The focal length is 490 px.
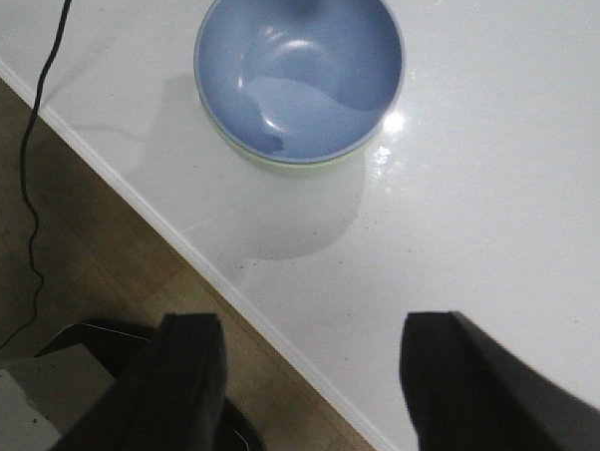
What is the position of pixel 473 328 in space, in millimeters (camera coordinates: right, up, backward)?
(34, -20, -97)

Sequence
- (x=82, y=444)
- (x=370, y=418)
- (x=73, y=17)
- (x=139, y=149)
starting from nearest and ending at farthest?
(x=82, y=444) → (x=370, y=418) → (x=139, y=149) → (x=73, y=17)

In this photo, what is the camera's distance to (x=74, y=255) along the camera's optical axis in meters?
1.158

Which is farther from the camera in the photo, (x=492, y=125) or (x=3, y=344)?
(x=3, y=344)

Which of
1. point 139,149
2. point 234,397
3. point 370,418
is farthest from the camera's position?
point 234,397

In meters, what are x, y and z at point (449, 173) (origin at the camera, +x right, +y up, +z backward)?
(0.114, 0.040, -0.374)

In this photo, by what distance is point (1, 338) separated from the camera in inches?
43.10

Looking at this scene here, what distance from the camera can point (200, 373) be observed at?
3.38 inches

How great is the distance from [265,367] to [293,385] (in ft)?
0.234

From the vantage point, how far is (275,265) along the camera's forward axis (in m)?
0.348

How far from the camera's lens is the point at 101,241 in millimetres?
1169

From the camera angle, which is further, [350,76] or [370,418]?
[350,76]

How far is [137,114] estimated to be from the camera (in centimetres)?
38.5

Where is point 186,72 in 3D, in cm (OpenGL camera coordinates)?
(-9.2, 12.4, -39.9)

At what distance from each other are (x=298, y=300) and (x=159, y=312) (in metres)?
0.850

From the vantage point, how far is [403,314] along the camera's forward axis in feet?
1.112

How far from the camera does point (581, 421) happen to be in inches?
2.80

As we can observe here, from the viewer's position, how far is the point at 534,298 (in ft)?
1.128

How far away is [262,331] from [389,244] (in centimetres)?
10.9

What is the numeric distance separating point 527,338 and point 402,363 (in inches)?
10.35

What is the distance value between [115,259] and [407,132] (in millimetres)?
939

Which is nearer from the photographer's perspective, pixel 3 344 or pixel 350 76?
pixel 350 76

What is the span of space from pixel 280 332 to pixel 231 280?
1.95 inches
